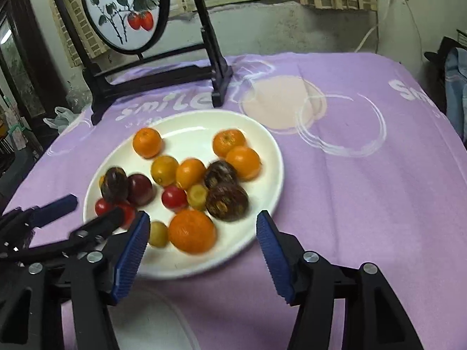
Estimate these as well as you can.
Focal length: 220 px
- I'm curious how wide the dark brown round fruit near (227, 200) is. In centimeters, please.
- 4.1 cm.
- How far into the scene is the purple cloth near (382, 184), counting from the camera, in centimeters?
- 18.1 cm.
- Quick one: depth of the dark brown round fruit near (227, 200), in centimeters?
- 19.9 cm.
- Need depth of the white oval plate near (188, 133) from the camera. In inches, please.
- 13.2 in.
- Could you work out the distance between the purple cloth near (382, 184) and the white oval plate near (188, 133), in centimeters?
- 28.2 cm.
